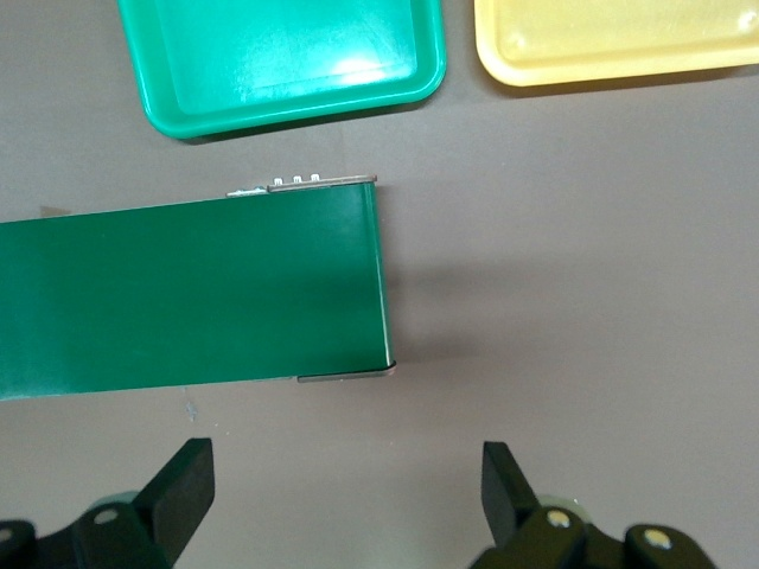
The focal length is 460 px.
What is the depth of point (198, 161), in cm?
41.2
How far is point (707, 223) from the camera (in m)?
0.405
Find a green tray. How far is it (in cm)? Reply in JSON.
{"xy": [222, 65], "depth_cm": 39.2}
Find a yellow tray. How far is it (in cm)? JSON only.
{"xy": [534, 42], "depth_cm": 37.7}
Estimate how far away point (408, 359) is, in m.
0.446
